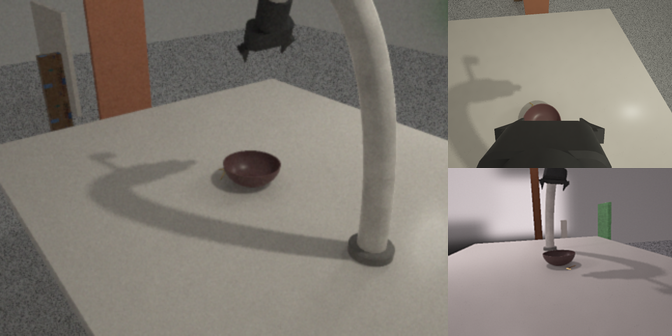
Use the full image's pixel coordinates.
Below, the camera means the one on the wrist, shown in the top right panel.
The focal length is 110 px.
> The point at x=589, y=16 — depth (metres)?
Approximately 0.754 metres
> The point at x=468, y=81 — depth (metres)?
Approximately 0.493 metres
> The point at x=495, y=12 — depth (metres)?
Approximately 1.617 metres
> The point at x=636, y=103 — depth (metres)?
Approximately 0.573 metres
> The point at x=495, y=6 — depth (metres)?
Approximately 1.655 metres
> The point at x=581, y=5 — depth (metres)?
Approximately 1.939 metres
